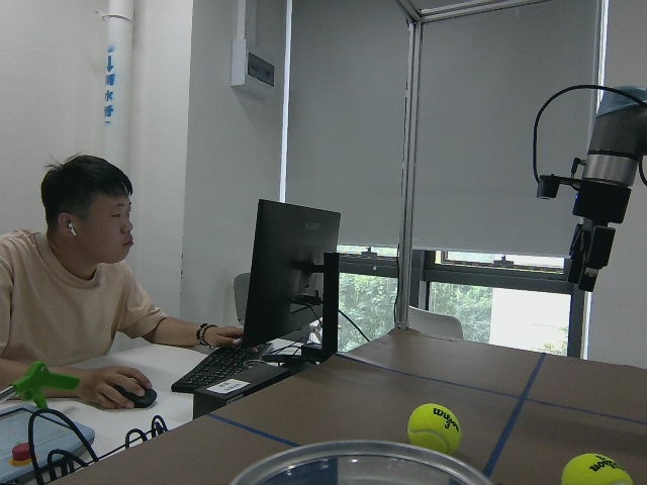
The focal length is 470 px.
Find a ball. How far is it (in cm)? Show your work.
Position in the image: (435, 426)
Opposite edges: (408, 419), (461, 434)
Size in the image = sqrt((461 - 408)^2 + (434 - 419)^2) = 55 px
Real size ≈ 6.8 cm
Depth = focal length * real size / size in the image = 470 * 6.8 / 55 = 58.1 cm
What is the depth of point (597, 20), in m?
2.24
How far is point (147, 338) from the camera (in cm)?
141.6
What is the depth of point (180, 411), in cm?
96.8
